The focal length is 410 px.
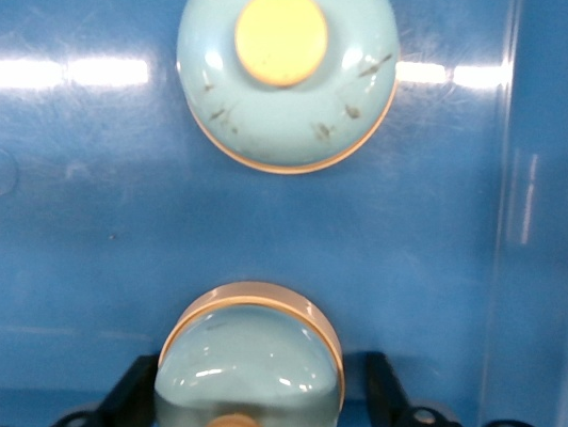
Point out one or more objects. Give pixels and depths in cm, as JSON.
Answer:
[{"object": "bell", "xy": [250, 377], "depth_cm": 11.2}]

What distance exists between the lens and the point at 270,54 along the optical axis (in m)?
0.088

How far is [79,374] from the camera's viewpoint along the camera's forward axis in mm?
155

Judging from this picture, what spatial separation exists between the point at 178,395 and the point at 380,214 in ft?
0.274

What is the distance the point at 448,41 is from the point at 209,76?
0.077m

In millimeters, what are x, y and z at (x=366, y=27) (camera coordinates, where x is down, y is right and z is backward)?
(-43, 19, -96)

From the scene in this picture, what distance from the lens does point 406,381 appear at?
5.80 inches

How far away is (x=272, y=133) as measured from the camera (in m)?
0.101

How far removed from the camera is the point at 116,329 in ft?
0.495

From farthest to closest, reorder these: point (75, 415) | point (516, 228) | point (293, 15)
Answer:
point (516, 228), point (75, 415), point (293, 15)

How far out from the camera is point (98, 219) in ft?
0.470

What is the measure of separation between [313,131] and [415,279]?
0.069 m

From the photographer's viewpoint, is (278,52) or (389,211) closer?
(278,52)

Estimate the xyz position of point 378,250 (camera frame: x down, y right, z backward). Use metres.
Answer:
(0.012, 0.032, -0.140)

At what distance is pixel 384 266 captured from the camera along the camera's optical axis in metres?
0.141

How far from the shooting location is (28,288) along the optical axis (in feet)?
0.492

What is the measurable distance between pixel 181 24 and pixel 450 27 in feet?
0.263

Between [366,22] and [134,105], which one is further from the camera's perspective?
[134,105]
